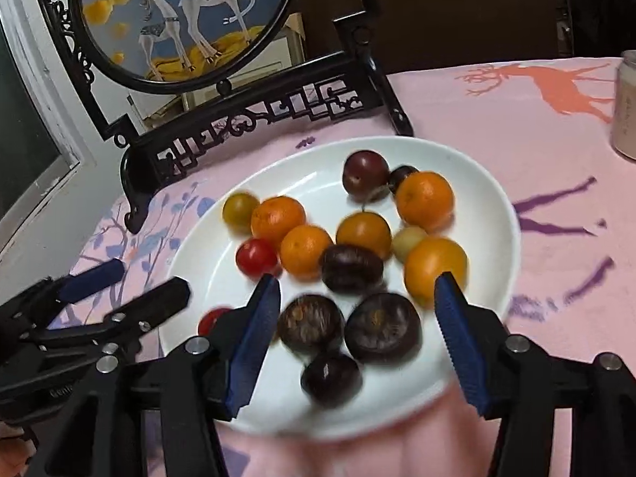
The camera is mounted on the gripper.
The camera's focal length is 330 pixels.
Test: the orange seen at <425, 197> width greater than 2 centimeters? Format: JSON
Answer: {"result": true}
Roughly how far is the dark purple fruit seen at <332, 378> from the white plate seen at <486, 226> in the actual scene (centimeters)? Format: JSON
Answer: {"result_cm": 13.1}
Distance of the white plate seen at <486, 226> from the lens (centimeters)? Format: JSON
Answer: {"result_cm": 20.4}
